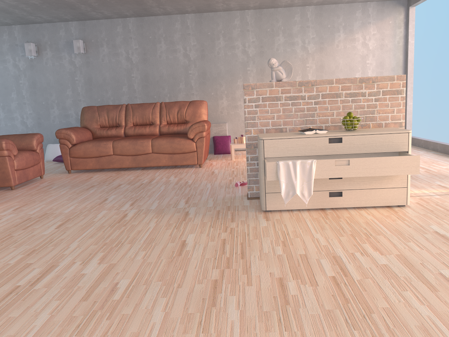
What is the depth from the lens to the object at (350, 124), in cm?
325.0
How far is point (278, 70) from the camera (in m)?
3.438
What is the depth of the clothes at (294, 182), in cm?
291.5
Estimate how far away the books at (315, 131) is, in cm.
321.2
